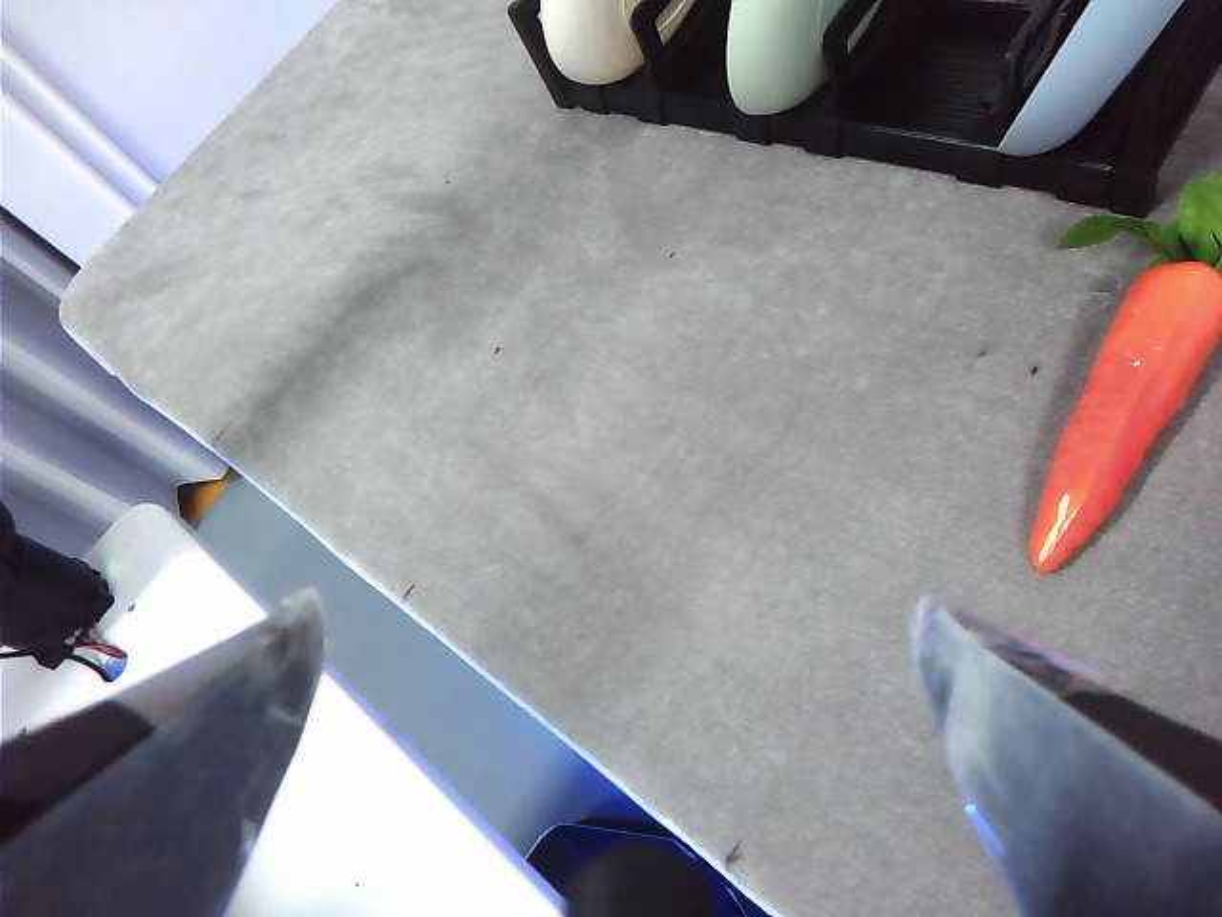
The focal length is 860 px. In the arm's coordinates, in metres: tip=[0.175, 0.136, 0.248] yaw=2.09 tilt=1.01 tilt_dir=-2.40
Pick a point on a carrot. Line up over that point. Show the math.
Carrot: at (1159, 342)
Where the gripper would land: (832, 875)
Offset right in the image ≈ 0.157 m
Offset up in the image ≈ 0.176 m
Image right, in the arm's axes = (cos(yaw), sin(yaw)) = (cos(2.09), sin(2.09)) = (-0.496, 0.868)
Image up, in the arm's axes = (-sin(yaw), cos(yaw)) = (-0.868, -0.496)
Move = offset right × image right + offset up × image up = 0.157 × (-0.496, 0.868) + 0.176 × (-0.868, -0.496) = (-0.231, 0.049) m
New position = tip + move = (0.175, 0.136) + (-0.231, 0.049) = (-0.056, 0.185) m
Length of the move = √((-0.231)² + 0.049²) = 0.236 m
Already lined up (within 0.02 m)? 0.236 ≥ 0.02, so no
